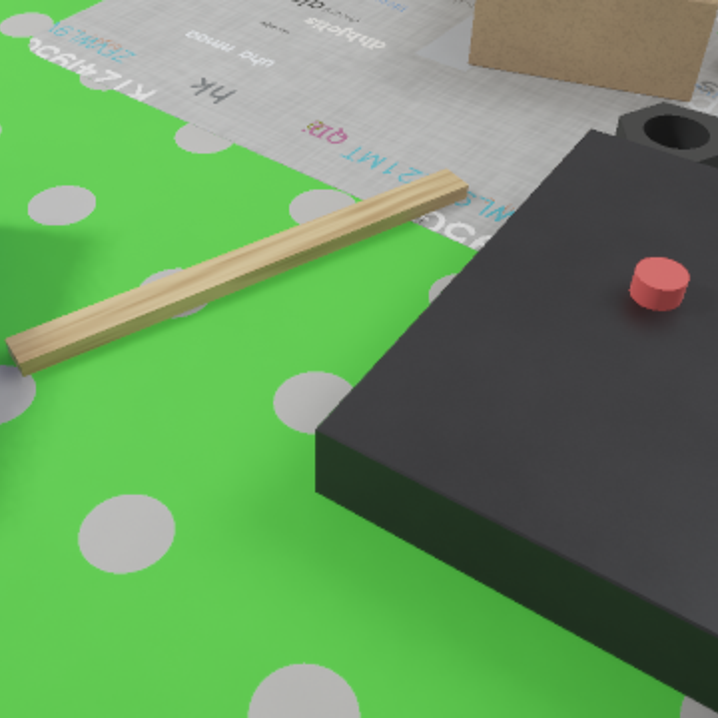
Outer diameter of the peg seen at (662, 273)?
approximately 13 mm
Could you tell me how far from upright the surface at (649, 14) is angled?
approximately 0 deg
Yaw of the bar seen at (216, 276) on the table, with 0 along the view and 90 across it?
approximately 54 deg
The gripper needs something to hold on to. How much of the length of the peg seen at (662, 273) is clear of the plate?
approximately 7 mm
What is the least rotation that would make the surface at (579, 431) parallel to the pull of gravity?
approximately 90 deg
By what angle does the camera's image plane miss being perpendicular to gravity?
approximately 46 deg
